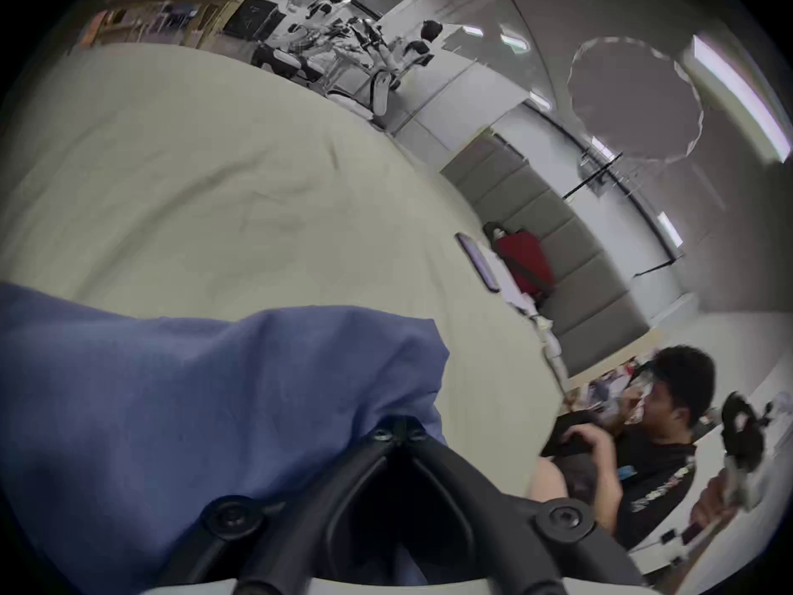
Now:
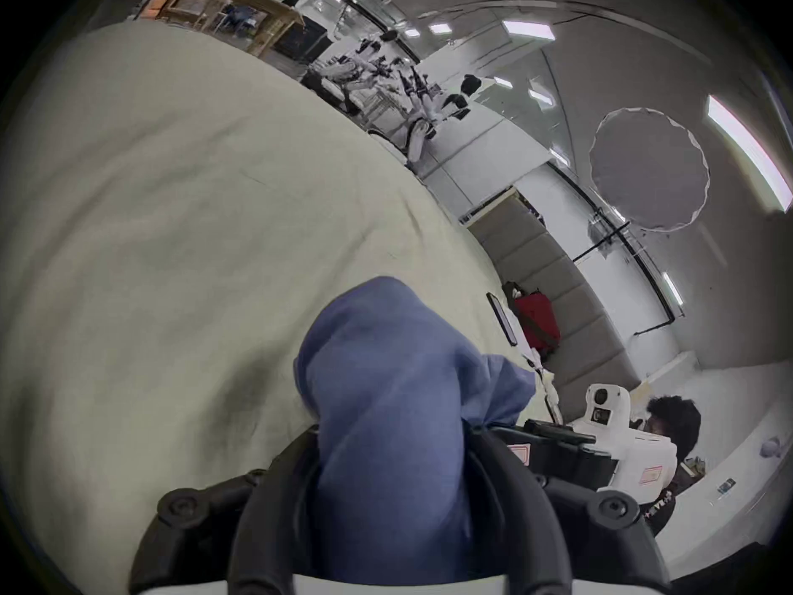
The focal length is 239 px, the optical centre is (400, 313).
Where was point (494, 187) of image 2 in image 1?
[471, 131]
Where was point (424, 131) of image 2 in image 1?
[387, 83]
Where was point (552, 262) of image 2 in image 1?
[536, 197]
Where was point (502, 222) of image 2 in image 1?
[478, 160]
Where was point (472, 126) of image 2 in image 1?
[439, 73]
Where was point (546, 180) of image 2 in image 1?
[528, 123]
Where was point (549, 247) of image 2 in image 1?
[532, 180]
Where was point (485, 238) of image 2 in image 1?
[462, 180]
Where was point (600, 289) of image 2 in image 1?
[596, 230]
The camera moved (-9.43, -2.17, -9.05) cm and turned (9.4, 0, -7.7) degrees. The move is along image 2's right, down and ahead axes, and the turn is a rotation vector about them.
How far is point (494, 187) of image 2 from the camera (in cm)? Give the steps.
In image 1: (471, 131)
Lens distortion: too large to triangulate
Estimated depth ≈ 247.0 cm
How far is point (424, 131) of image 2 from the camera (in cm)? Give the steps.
In image 1: (387, 83)
Lens distortion: too large to triangulate
Estimated depth ≈ 199.9 cm
